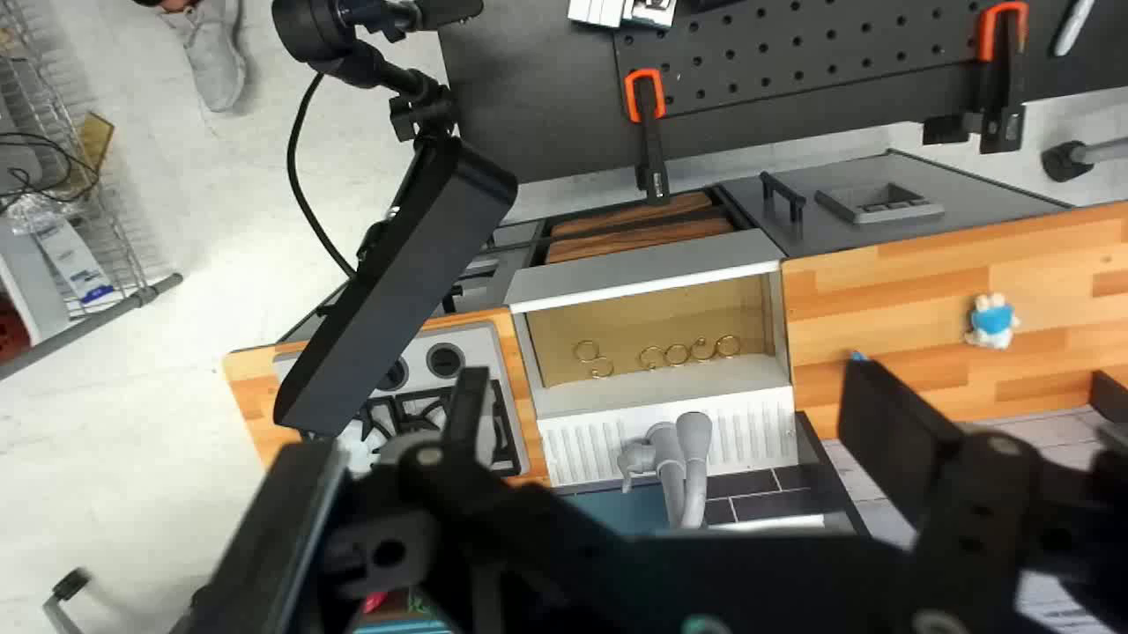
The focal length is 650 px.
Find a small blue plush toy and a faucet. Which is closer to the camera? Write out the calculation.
Small blue plush toy: pixel (992, 315), depth ≈ 70.1 cm
Faucet: pixel (671, 452), depth ≈ 81.9 cm
Comparison: 70.1 < 81.9
Answer: small blue plush toy
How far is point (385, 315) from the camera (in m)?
0.316
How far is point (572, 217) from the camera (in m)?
1.360
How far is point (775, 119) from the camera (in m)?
0.544
